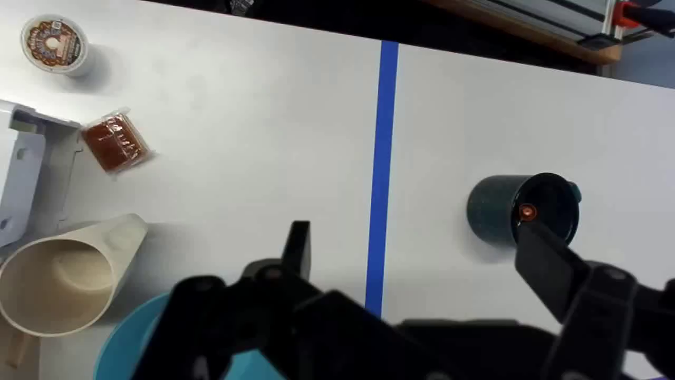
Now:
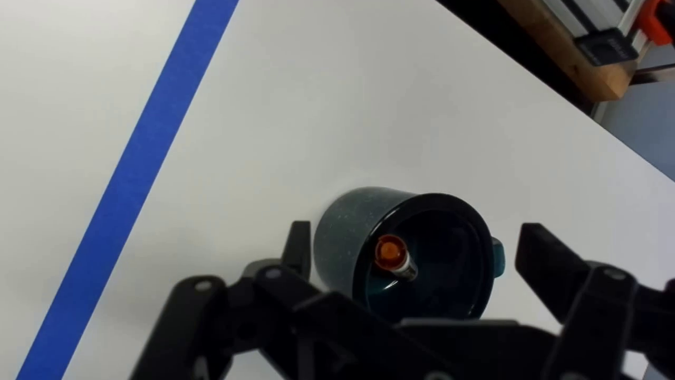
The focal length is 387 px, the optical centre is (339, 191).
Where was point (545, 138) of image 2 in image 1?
[578, 103]
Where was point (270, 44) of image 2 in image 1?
[413, 127]
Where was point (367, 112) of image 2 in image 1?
[471, 138]
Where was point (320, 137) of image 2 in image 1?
[452, 162]
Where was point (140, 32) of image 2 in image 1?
[358, 151]
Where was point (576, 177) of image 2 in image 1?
[607, 117]
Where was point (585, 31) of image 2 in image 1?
[582, 37]
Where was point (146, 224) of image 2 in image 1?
[389, 240]
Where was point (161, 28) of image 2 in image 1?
[366, 144]
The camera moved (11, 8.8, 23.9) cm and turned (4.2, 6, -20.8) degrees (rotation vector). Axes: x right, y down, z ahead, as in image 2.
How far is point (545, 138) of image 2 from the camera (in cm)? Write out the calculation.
Match in image 1: (578, 103)
Lens distortion: small
Corrected for the turn = (578, 103) rotated by (-4.2, -6, 20.8) degrees = (534, 213)
Disparity in y = 213 − 138 = 75 px
Pixels from centre = 213 − 191 = 22 px
Depth = (focal length × move down − pixels from centre × move ahead) ÷ disparity = (387 × 8.8 − 22 × 23.9) ÷ 75 = (3405.6 − 525.8) ÷ 75 = 2879.8 ÷ 75 = 38.4 cm
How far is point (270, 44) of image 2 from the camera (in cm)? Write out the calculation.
Match in image 1: (413, 127)
Lens distortion: small
Corrected for the turn = (413, 127) rotated by (-4.2, -6, 20.8) degrees = (384, 179)
Disparity in y = 179 − 44 = 135 px
Pixels from centre = 179 − 191 = -12 px
Depth = (focal length × move down − pixels from centre × move ahead) ÷ disparity = (387 × 8.8 − (-12) × 23.9) ÷ 135 = (3405.6 − (-286.8)) ÷ 135 = 3692.4 ÷ 135 = 27.4 cm
